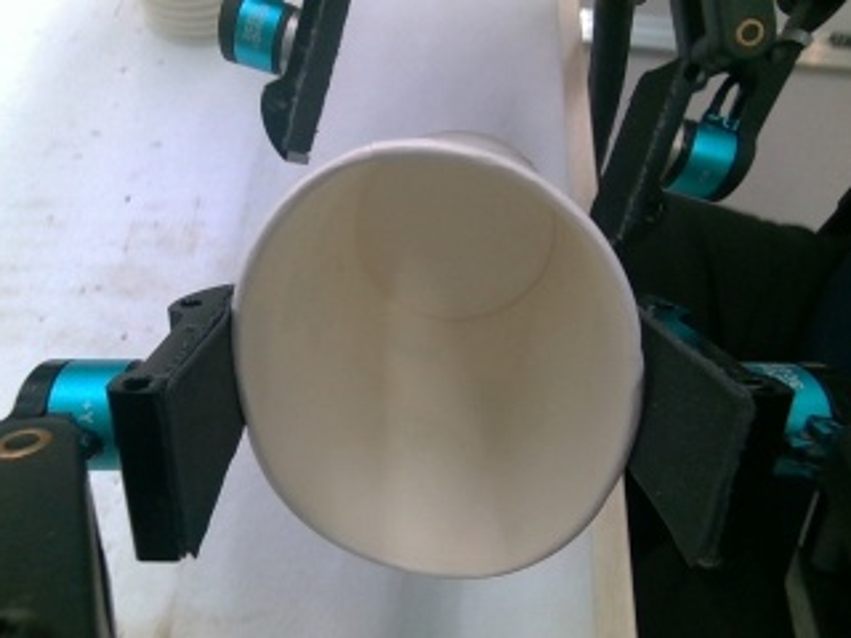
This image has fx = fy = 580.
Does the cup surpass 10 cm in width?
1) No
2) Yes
1
